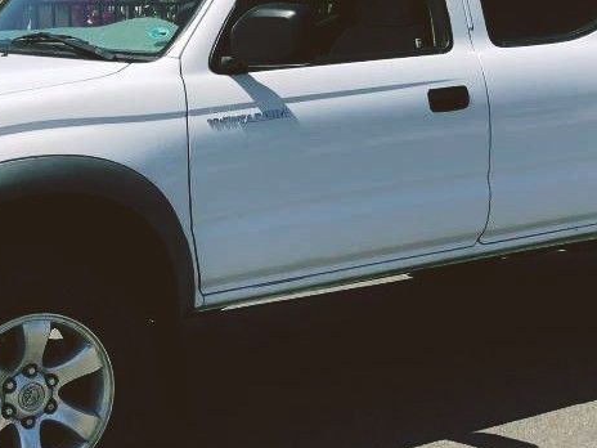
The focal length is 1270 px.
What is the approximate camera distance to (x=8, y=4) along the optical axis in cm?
510

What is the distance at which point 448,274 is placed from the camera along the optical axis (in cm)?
702

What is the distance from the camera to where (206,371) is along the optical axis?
218 inches

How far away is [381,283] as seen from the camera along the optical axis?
711cm

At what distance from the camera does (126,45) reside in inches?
166

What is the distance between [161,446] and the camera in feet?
15.1

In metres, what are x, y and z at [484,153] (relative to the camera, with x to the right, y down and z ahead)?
(0.67, -0.26, 4.76)

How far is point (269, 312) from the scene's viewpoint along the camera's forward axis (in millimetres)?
6544

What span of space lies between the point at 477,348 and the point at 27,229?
2.75 m

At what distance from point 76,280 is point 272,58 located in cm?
94

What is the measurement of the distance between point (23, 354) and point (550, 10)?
2616mm

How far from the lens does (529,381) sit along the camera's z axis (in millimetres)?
5478

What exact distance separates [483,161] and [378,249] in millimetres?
553

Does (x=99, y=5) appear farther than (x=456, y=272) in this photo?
No

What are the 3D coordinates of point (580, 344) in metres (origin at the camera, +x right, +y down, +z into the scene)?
(1.29, 0.55, 6.06)

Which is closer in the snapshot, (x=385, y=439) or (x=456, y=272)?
(x=385, y=439)

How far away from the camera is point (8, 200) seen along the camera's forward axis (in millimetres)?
3591

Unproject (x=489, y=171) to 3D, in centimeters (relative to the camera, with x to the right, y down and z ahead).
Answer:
(70, -19, 478)

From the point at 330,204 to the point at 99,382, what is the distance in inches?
39.8

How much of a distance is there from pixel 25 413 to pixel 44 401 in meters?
0.07
